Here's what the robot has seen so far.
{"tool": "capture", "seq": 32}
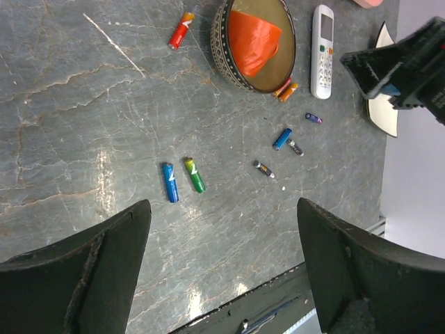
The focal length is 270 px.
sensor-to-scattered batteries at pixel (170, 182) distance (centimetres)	29.0
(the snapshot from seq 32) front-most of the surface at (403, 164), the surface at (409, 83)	surface at (409, 83)
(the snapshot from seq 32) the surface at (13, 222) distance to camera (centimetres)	20.9
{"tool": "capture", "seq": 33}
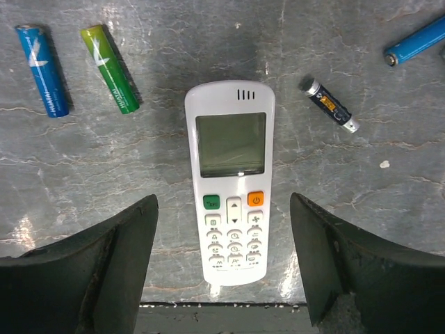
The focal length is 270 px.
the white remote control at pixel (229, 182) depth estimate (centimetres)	15.7
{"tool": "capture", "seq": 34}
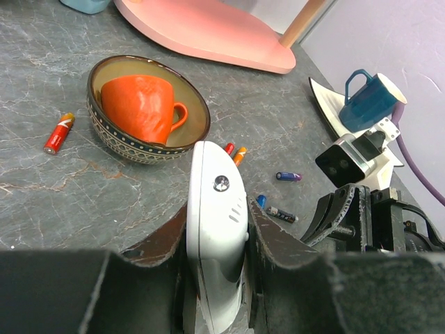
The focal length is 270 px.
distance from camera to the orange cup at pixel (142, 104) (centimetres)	22.8
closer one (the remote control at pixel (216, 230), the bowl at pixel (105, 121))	remote control
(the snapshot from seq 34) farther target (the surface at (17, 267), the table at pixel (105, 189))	table at pixel (105, 189)
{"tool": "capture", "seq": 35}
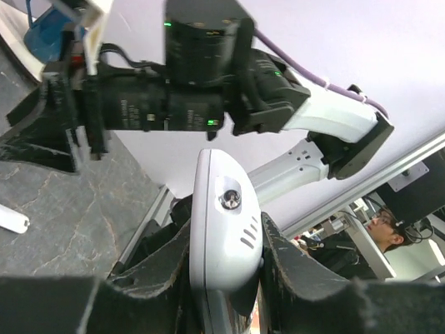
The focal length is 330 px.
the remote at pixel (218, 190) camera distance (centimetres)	8.8
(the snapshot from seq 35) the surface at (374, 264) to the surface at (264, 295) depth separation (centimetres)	94.5
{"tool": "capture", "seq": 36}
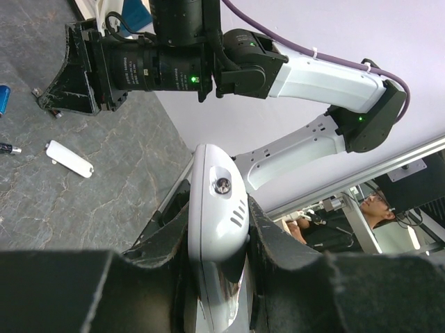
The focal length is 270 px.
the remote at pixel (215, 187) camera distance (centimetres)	8.7
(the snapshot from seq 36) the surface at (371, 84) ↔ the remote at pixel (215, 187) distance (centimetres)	37.6
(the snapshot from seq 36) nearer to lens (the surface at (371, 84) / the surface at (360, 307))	surface at (360, 307)
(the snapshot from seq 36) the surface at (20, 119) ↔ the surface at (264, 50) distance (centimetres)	29.0
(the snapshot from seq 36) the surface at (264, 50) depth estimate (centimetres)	31.7
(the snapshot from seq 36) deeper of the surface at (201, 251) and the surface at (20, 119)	surface at (20, 119)
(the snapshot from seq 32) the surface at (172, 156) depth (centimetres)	29.8
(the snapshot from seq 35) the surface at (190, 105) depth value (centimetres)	29.6
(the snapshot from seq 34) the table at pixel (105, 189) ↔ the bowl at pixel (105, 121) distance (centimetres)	6.3
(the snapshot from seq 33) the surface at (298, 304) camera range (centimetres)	25.5
